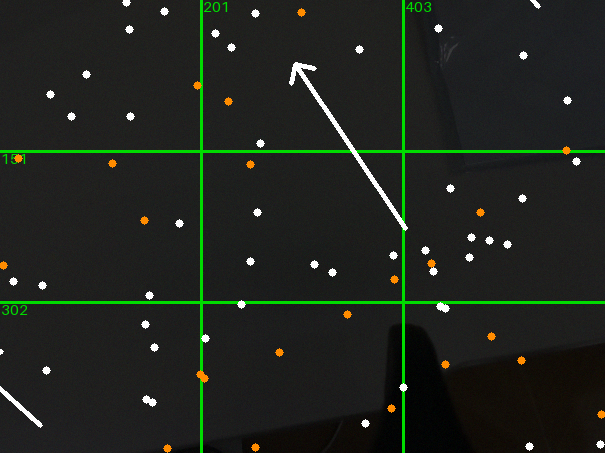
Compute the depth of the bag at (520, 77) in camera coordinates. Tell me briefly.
That's 21.4 inches.
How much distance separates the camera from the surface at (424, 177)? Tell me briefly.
Roughly 19.9 inches.
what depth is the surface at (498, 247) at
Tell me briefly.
Depth: 18.7 inches.
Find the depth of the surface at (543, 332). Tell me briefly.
Roughly 17.5 inches.
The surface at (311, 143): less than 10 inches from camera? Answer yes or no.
no
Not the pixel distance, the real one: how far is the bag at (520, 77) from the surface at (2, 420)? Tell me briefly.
I get 20.6 inches.
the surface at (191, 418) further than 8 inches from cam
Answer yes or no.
yes
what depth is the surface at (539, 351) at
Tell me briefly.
I'd say 17.3 inches.
